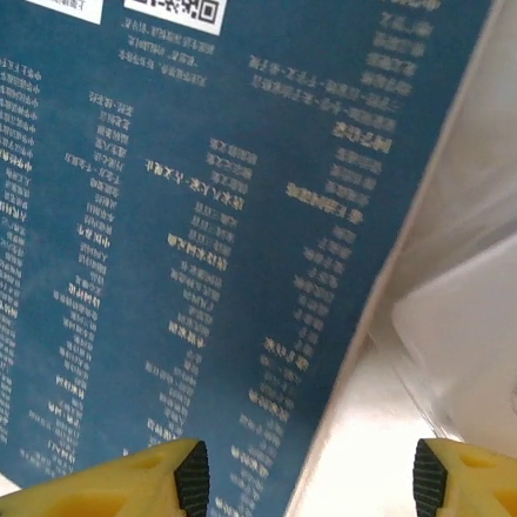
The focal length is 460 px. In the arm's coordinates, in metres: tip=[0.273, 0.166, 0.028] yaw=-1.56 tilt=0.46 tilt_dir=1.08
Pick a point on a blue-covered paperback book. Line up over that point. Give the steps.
Blue-covered paperback book: pixel (187, 176)
Spot straight below the gripper: (338, 424)
Error right in the picture ≈ -0.033 m
Error up in the picture ≈ 0.056 m
Picture right, in the arm's axes = (cos(yaw), sin(yaw)) = (cos(-1.56), sin(-1.56)) = (0.011, -1.000)
Picture up, in the arm's axes = (-sin(yaw), cos(yaw)) = (1.000, 0.011)
Move = error right × picture right + error up × picture up = -0.033 × (0.011, -1.000) + 0.056 × (1.000, 0.011) = (0.056, 0.034) m
Goal = tip + move = (0.273, 0.166) + (0.056, 0.034) = (0.329, 0.200) m
Distance to move = √(0.056² + 0.034²) = 0.066 m
Lined up to begin with (within 0.02 m)? 0.066 ≥ 0.02, so no
